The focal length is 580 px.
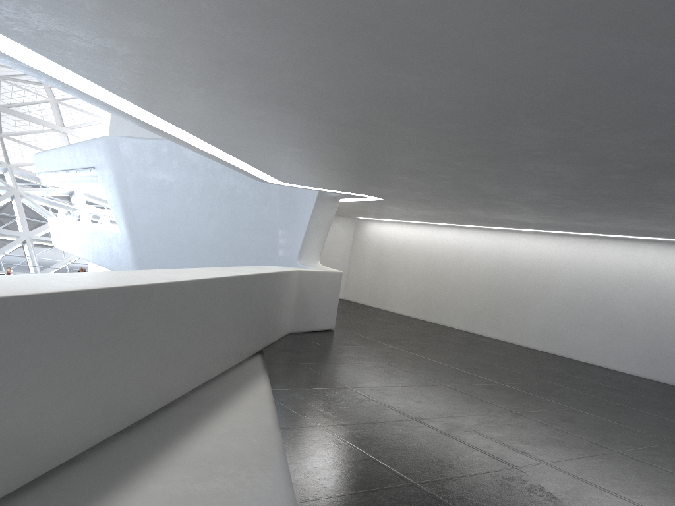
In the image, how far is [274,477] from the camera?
614cm

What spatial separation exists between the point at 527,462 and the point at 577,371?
9112 mm

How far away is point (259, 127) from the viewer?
25.1 feet

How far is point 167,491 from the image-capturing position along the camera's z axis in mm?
5498

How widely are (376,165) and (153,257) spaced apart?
1615cm

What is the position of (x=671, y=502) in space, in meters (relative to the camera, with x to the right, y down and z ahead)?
(3.91, 2.92, 6.84)

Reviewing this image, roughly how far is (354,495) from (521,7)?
4.59m

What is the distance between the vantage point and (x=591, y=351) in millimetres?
17688

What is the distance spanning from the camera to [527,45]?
388cm

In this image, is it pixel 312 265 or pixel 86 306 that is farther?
pixel 312 265

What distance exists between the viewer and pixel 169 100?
22.0 feet

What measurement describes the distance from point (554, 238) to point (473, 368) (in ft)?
23.7

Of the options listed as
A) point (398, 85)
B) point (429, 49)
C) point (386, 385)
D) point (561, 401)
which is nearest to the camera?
point (429, 49)

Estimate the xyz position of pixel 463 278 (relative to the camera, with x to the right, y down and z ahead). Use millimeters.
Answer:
(4745, 954, 21973)

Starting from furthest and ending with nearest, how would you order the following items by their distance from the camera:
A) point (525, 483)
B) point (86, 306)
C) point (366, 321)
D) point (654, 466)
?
point (366, 321), point (654, 466), point (525, 483), point (86, 306)

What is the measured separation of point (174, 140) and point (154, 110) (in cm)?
221

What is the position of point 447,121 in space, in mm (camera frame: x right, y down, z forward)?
(1162, -1392, 6189)

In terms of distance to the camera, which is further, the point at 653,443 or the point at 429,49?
the point at 653,443

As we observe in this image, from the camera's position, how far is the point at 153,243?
933 inches

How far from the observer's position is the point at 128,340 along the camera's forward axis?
256 inches

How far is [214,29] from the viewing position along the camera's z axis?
4.27 m

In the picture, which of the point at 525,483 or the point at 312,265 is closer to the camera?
the point at 525,483

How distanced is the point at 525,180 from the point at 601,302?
9688 mm
